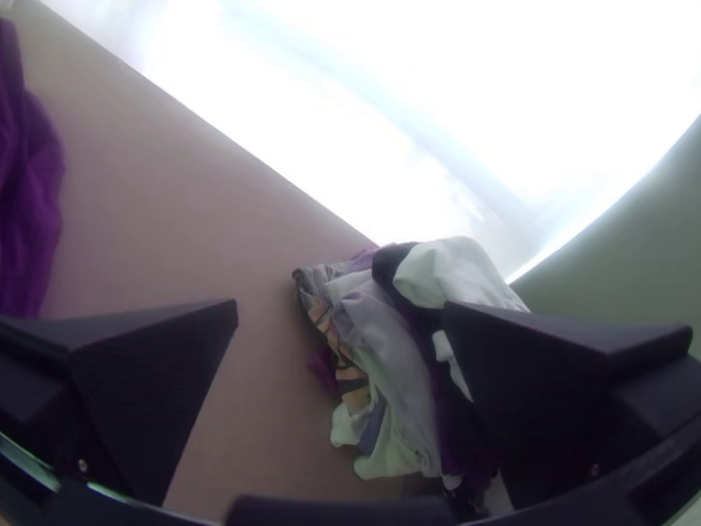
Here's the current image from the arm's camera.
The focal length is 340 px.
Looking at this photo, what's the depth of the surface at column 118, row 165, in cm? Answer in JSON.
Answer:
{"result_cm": 36.6}
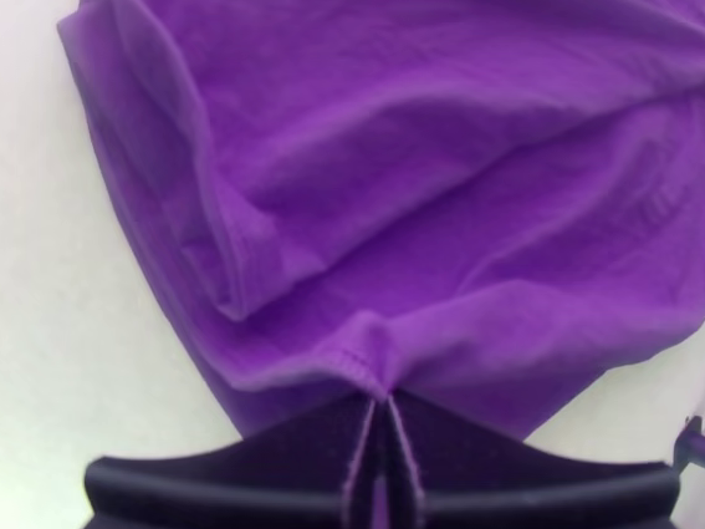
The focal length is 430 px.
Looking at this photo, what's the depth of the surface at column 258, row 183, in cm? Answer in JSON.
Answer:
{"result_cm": 14.2}
